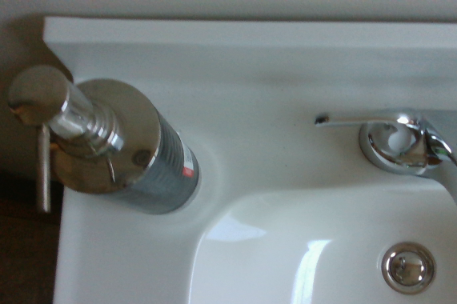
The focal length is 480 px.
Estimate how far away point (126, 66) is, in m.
0.37
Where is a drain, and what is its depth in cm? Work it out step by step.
Position in the image: (408, 266)
Edges: (382, 268), (434, 268)
Span in the image = 434 - 382 = 52 px
Physical span ≈ 5.6 cm
Distance from the camera = focal length × physical span / span in the image = 480 × 5.6 / 52 = 51.7 cm
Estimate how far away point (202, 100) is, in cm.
39.6
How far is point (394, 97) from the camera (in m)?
0.39
